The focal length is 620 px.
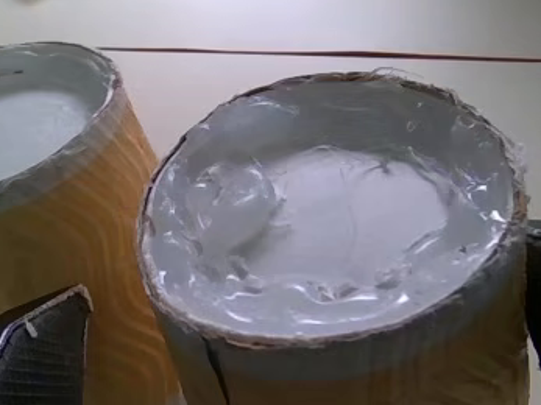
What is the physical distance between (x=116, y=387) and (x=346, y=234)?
2.66 inches

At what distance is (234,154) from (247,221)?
1.3 cm

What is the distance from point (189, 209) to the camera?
8.9cm

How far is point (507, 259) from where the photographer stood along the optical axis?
0.08m

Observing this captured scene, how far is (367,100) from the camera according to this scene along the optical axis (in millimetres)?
100

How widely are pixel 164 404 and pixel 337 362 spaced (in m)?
0.07

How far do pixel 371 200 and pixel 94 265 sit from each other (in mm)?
54

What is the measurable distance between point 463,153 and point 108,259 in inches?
2.54

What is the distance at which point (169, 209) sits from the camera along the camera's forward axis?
0.09 meters

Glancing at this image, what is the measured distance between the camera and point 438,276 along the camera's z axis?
0.07 m

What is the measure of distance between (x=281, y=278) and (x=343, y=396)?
0.055ft

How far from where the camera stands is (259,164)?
0.09 meters

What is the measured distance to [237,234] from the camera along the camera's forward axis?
0.09m

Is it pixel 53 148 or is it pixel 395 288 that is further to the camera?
pixel 53 148

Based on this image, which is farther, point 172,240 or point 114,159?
point 114,159

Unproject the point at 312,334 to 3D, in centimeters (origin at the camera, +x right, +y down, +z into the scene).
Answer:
(0.5, 1.5, 6.9)

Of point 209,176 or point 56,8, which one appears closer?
point 209,176

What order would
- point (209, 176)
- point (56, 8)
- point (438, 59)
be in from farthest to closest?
point (56, 8) > point (438, 59) > point (209, 176)

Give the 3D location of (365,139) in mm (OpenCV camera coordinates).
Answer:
(15, -10, 97)

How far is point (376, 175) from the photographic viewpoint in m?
0.09

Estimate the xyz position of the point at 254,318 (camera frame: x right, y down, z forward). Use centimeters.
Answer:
(-0.2, 1.3, 7.1)

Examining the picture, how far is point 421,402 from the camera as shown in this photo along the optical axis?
3.05 inches

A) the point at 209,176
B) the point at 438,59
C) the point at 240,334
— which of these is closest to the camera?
the point at 240,334
